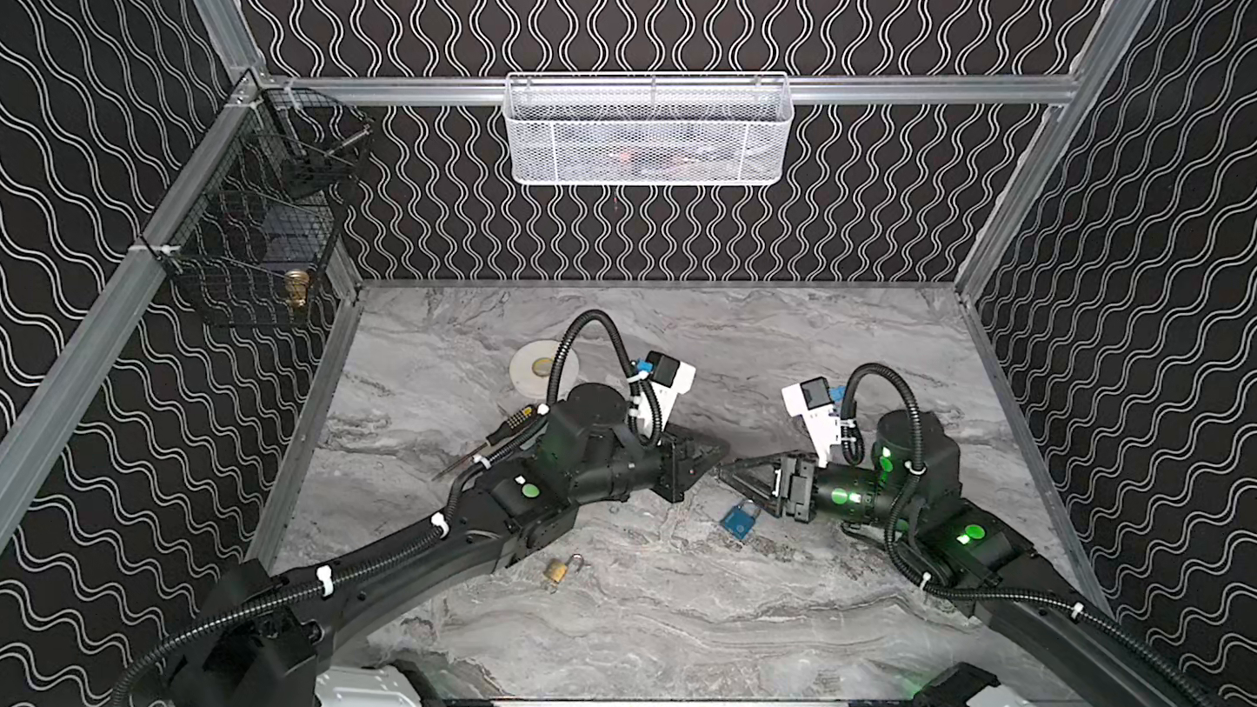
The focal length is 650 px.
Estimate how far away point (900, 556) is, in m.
0.589
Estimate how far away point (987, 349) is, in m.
1.197
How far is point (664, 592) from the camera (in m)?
0.868
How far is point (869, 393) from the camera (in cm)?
107.3
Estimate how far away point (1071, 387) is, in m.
0.966
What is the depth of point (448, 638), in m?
0.835
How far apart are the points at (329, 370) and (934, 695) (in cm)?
101.6
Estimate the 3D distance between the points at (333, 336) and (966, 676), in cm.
111.3
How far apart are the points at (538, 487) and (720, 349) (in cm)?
62.2
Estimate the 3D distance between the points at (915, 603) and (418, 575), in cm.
67.6
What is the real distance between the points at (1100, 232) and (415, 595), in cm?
98.8
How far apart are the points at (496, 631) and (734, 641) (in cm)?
30.6
